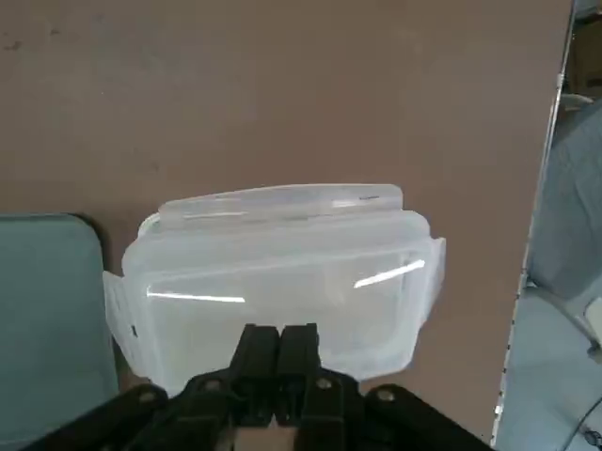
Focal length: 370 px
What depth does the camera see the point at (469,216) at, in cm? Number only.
46.1
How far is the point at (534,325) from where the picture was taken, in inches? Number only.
60.3
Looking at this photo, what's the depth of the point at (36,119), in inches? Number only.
12.7
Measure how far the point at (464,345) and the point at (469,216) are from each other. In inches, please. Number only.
7.3
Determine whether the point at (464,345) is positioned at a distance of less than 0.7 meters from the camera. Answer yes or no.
yes
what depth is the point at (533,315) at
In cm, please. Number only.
151.7
